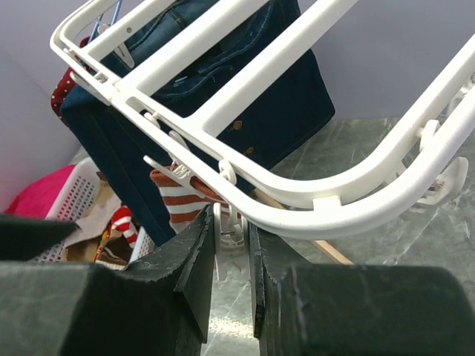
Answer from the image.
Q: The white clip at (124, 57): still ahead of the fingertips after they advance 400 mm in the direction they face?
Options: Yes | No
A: No
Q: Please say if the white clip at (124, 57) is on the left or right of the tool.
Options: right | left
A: left
